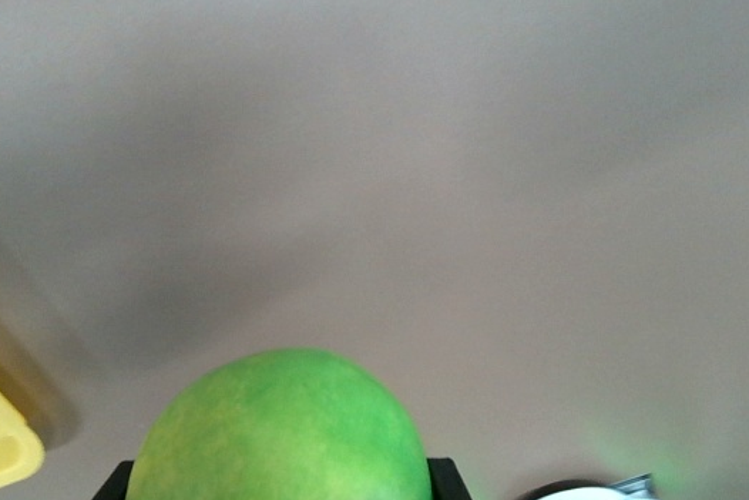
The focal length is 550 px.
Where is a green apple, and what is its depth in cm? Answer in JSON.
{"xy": [281, 486], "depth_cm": 11.5}
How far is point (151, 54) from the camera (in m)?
0.309
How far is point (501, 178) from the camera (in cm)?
36.5
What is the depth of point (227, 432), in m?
0.122
